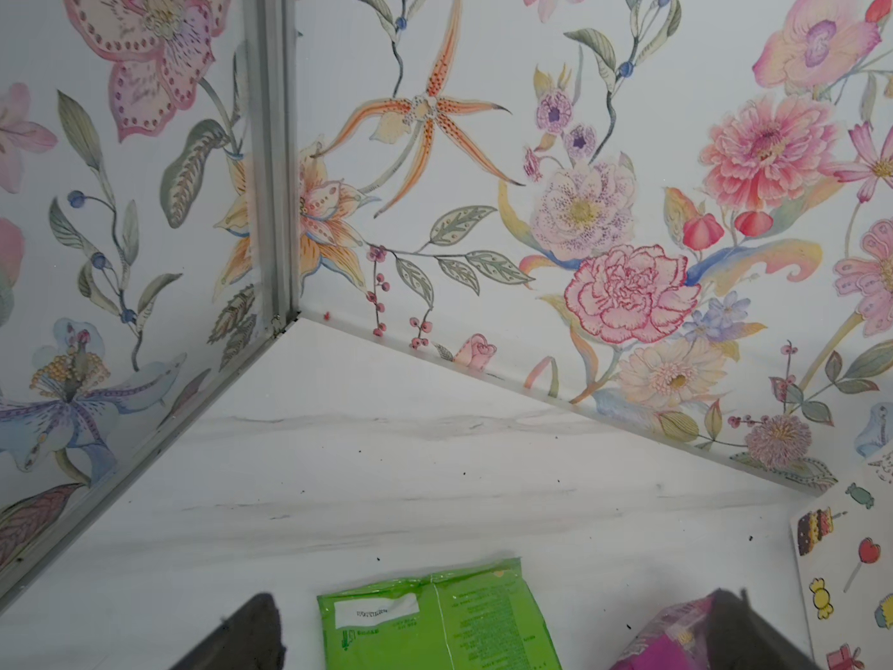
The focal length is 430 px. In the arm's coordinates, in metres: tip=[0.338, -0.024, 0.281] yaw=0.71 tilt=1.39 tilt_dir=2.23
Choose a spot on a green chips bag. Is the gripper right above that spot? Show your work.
Green chips bag: pixel (443, 667)
Spot straight below the gripper: below the image
Offset right in the image ≈ 0.033 m
Offset up in the image ≈ 0.083 m
Image right, in the arm's axes = (cos(yaw), sin(yaw)) = (cos(0.71), sin(0.71)) = (0.758, 0.652)
Image up, in the arm's axes = (-sin(yaw), cos(yaw)) = (-0.652, 0.758)
Move = offset right · image right + offset up · image up = 0.033 · (0.758, 0.652) + 0.083 · (-0.652, 0.758) = (-0.029, 0.084) m
New position = tip + move = (0.338, -0.024) + (-0.029, 0.084) = (0.309, 0.060) m
Length of the move = √((-0.029)² + 0.084²) = 0.089 m
Lined up (within 0.02 m)? 0.089 ≥ 0.02, so no
